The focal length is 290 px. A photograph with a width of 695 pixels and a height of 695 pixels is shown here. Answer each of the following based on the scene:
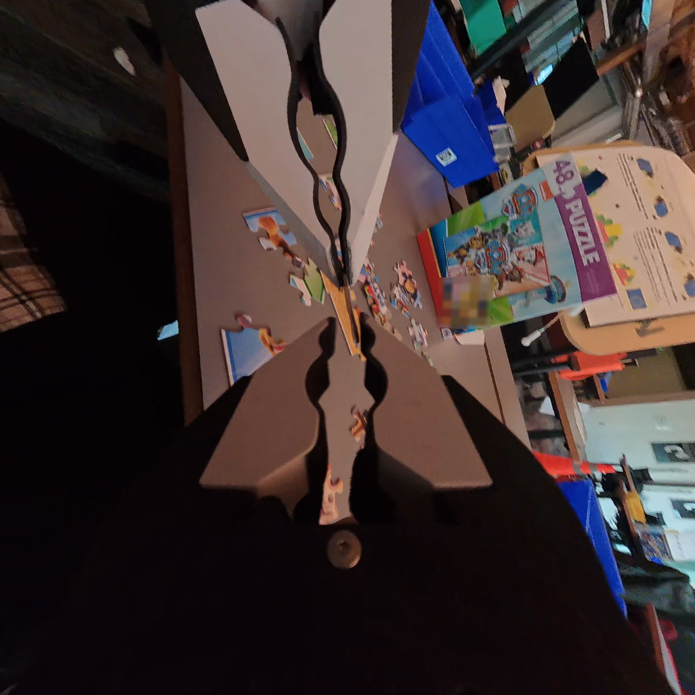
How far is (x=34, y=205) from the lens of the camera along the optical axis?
0.23m

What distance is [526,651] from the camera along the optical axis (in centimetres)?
4.0

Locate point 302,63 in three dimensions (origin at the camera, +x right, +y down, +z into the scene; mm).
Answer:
(-19, -120, 123)

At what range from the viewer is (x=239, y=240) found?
0.22 metres

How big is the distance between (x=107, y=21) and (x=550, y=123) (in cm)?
208.7

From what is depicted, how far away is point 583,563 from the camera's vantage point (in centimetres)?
5.2

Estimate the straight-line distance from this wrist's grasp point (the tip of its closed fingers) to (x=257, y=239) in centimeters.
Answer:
13.1

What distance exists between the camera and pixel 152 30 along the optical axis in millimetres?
1030

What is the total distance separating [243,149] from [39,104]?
3.691ft

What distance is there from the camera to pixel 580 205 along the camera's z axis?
1.126 feet

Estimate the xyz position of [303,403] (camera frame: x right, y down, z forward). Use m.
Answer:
(-0.013, 0.016, 0.084)

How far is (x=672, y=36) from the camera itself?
188.98 inches

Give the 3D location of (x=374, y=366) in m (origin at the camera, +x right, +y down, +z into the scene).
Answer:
(0.010, 0.007, 0.102)

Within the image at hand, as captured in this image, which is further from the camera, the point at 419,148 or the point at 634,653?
the point at 419,148

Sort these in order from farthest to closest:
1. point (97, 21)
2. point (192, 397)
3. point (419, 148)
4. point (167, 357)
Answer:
point (97, 21) > point (419, 148) > point (167, 357) > point (192, 397)

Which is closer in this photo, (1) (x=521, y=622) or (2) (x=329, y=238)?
(1) (x=521, y=622)

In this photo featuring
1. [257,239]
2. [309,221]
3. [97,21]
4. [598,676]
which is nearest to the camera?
[598,676]

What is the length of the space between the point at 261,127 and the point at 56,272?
241mm

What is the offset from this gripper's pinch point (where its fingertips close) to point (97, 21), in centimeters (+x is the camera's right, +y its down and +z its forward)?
(-77.0, -99.0, 74.6)

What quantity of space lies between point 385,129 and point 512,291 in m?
0.35

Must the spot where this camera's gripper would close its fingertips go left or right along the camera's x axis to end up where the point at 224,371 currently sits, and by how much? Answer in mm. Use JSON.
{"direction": "left", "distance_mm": 80}

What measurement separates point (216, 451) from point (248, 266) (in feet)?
0.59

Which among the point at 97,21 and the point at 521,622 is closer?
the point at 521,622

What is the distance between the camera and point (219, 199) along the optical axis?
0.22m

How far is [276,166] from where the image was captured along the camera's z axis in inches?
4.46

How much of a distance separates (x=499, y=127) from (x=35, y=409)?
99.51 inches

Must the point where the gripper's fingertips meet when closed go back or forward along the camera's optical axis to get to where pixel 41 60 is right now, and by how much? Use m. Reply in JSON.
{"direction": "forward", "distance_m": 0.618}
